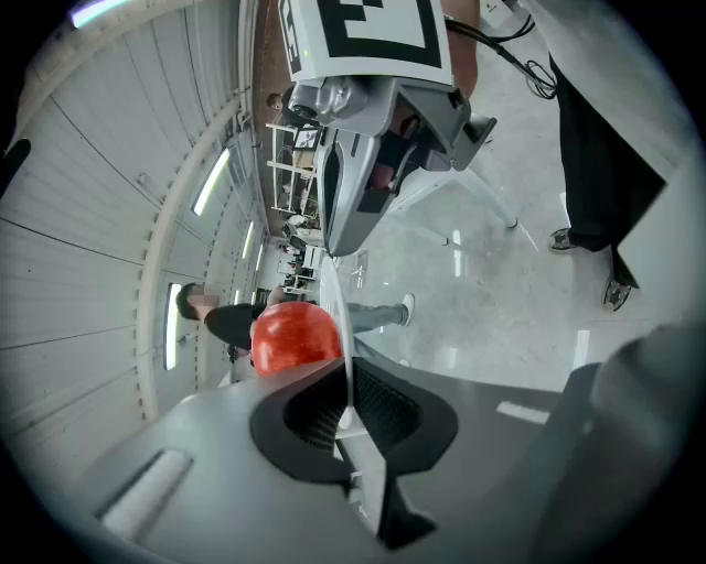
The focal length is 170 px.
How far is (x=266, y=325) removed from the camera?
0.12 m

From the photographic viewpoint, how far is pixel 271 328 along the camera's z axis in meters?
0.12

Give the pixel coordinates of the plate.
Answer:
(344, 331)

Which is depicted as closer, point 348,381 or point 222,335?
point 348,381

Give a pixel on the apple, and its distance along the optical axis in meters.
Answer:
[296,337], 0.119 meters

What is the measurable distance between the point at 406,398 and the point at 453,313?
1.04 m

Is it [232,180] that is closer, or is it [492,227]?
[492,227]

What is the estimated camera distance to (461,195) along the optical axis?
912 mm

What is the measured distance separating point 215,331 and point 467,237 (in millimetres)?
1479

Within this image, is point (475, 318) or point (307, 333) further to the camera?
point (475, 318)

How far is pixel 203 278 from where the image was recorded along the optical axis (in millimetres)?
2782

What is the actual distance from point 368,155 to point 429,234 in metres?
1.00

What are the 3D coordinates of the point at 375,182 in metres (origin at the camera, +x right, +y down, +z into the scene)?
(0.016, -0.058, 0.093)

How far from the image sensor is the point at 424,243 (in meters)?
1.20

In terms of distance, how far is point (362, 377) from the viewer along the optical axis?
9.2cm

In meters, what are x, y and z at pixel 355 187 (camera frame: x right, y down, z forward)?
(0.003, -0.052, 0.089)

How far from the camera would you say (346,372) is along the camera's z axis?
9.7 cm

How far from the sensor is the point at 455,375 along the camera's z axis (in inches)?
32.26

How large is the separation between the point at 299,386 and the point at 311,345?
2.05 inches
